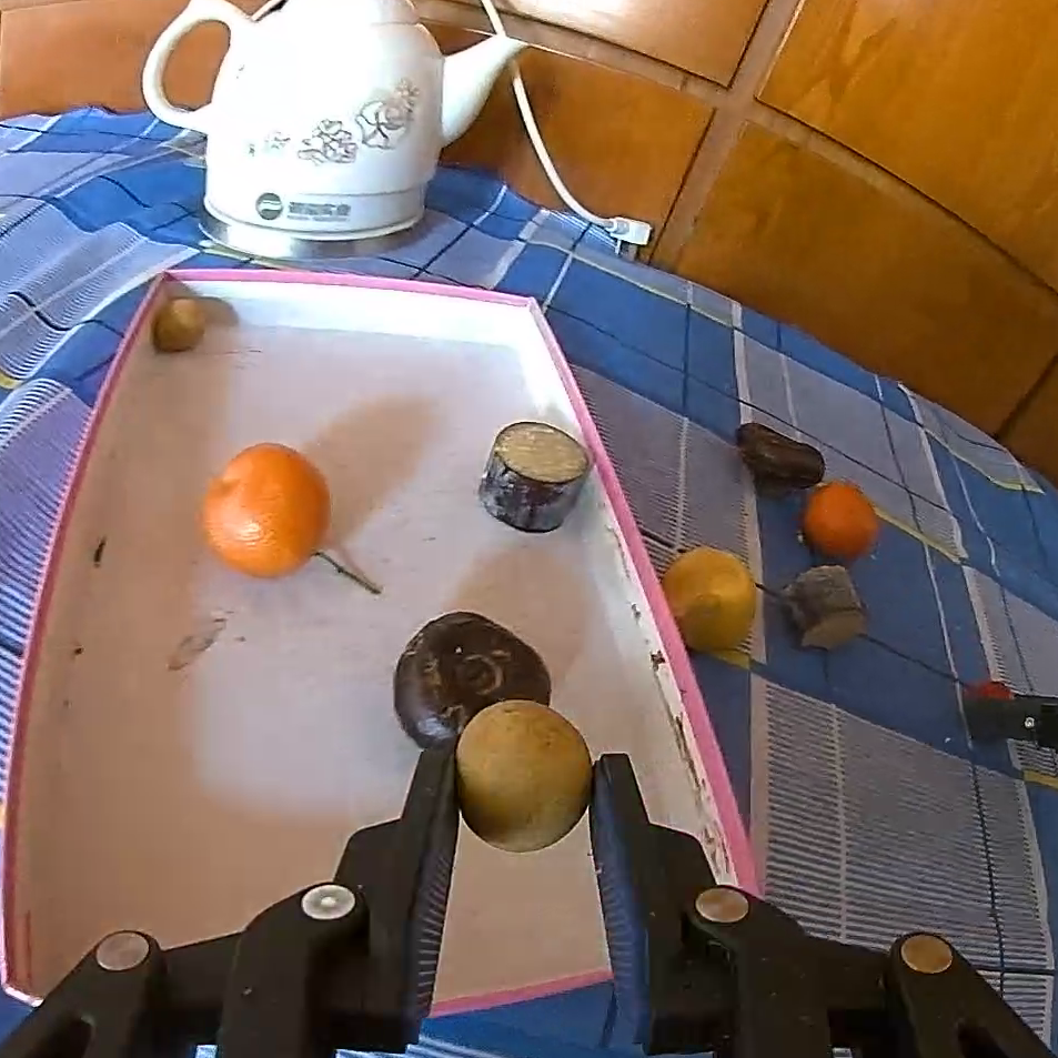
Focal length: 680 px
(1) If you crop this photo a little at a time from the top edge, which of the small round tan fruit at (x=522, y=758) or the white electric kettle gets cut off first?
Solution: The white electric kettle.
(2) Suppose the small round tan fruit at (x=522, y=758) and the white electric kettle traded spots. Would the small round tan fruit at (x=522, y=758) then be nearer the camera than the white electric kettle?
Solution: No.
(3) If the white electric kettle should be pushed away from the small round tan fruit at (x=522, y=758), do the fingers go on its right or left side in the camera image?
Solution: Right.
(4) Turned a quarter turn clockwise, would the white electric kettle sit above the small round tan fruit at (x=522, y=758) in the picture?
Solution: Yes.
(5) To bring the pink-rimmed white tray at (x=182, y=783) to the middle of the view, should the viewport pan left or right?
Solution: Left.
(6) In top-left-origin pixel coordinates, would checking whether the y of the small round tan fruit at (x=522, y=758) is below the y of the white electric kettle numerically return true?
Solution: No.
